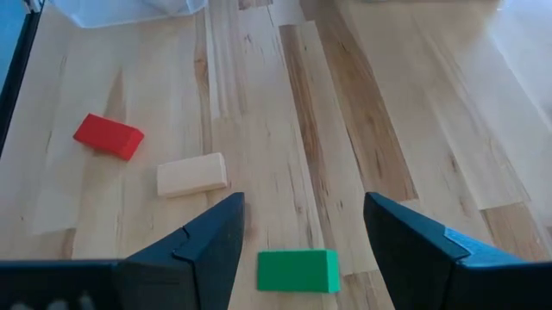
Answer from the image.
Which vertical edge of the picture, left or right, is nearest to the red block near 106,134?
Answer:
Left.
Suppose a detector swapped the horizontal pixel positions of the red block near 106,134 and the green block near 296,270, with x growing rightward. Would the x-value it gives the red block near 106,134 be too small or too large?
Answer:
Too large.
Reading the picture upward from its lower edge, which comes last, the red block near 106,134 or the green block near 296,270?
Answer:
The red block.
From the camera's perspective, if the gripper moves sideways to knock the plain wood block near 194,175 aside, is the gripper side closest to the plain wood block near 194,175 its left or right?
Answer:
Left.
